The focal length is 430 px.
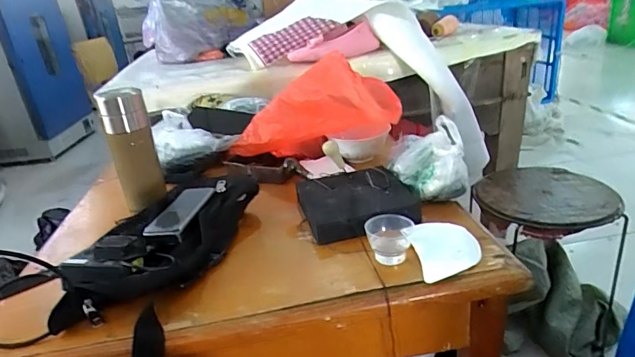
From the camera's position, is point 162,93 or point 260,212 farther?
point 162,93

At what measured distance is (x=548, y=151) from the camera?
2.09m

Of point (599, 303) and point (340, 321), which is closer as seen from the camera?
point (340, 321)

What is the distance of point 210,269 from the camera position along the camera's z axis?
520mm

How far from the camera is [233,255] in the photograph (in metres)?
0.55

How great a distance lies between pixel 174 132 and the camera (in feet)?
2.81

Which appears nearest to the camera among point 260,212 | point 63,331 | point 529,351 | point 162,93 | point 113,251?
point 63,331

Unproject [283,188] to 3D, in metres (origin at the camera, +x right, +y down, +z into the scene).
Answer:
(-0.057, 0.017, 0.723)

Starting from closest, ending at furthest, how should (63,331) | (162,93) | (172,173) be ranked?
(63,331)
(172,173)
(162,93)

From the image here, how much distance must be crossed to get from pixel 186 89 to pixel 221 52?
27.8cm

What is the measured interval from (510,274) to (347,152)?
0.36 m

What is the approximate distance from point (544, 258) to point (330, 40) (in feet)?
2.40

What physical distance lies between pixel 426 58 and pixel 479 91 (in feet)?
0.66

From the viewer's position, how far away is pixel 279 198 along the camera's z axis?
704mm

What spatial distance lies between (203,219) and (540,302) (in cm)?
87.9

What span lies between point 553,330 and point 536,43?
69.8 cm

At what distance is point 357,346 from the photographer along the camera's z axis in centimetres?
48.3

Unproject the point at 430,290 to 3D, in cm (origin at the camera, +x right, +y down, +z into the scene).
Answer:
(12.3, 12.2, 46.6)

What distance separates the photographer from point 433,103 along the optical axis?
103.5cm

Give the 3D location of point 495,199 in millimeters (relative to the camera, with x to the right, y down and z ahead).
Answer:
(367, 44, 883)

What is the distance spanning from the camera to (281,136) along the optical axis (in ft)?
2.52

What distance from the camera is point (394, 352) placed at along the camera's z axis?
1.642ft

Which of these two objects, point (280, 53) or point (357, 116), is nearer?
point (357, 116)
